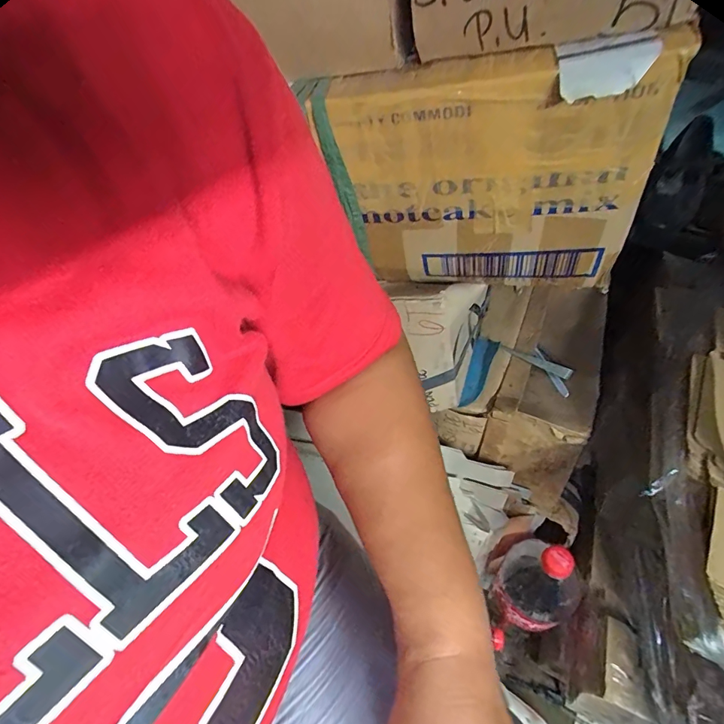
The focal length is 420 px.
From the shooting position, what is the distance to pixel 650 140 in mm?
293

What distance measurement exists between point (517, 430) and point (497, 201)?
0.903ft

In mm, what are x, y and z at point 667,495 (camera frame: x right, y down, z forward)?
(265, 116, 365)

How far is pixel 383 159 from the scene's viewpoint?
33.5cm

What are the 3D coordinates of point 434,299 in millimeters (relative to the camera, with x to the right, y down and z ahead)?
(69, -59, 401)

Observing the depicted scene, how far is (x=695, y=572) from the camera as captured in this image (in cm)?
31.6

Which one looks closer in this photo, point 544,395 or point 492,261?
point 492,261

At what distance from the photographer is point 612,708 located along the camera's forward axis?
45.6cm

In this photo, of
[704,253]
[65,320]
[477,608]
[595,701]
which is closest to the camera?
[65,320]

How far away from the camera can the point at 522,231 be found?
1.197 feet

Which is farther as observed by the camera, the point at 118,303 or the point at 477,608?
the point at 477,608

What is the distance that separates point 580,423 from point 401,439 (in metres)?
0.290

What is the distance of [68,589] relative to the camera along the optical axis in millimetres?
117

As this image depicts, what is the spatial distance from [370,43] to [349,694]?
437 mm

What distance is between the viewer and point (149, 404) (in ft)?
0.478

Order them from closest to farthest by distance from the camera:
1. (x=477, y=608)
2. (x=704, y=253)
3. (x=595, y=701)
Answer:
1. (x=477, y=608)
2. (x=595, y=701)
3. (x=704, y=253)

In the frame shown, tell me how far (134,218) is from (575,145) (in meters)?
0.290

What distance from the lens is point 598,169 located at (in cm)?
30.1

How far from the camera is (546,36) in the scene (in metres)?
0.271

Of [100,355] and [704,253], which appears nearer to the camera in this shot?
[100,355]

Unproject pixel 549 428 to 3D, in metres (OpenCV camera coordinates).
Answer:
(0.212, 0.076, 0.477)

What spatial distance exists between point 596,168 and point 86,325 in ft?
1.081

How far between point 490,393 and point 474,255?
0.633ft
